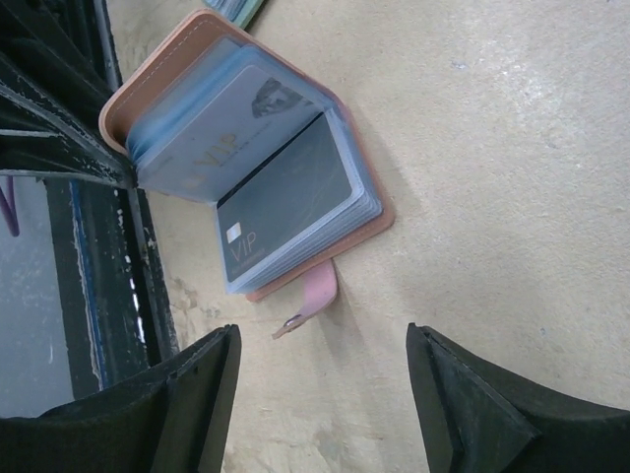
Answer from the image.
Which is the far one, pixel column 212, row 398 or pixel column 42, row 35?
pixel column 42, row 35
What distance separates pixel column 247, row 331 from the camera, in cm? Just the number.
25.8
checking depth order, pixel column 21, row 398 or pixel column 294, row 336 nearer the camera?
pixel column 294, row 336
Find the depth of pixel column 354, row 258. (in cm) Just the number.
21.4
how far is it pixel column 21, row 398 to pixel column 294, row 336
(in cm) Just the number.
36.5
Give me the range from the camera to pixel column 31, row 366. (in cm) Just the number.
42.4
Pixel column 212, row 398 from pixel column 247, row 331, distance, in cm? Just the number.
14.5
